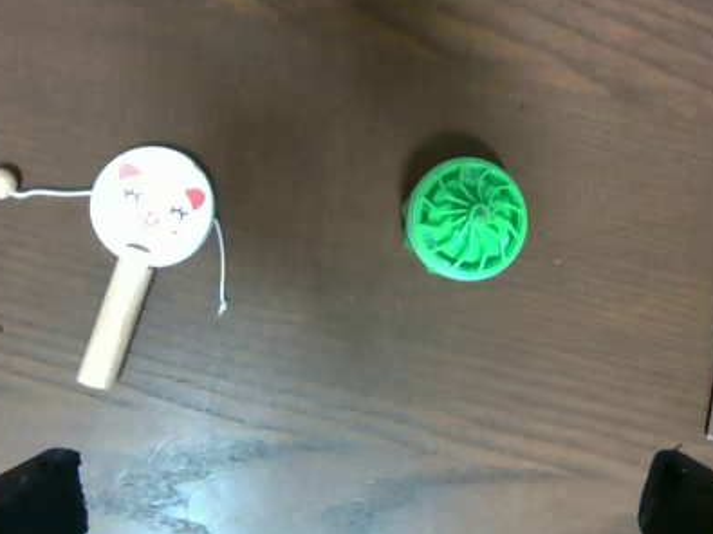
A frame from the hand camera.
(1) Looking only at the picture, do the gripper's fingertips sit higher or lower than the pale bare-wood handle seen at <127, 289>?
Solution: lower
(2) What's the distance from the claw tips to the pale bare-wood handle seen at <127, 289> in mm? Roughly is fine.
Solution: 175 mm
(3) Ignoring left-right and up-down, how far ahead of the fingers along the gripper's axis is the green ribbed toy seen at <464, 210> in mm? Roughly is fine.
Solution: 160 mm
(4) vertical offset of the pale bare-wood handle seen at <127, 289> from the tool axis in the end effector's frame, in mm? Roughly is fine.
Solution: down: 39 mm
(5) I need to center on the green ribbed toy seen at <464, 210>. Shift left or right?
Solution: right
